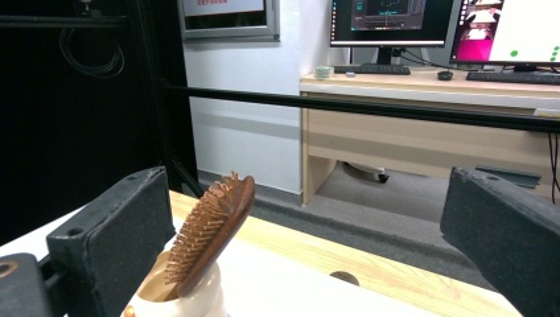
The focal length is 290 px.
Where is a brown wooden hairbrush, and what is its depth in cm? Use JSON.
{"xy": [214, 221], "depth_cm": 24.5}
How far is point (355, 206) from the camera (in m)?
1.687
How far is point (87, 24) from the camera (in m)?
1.242
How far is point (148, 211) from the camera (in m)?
0.082
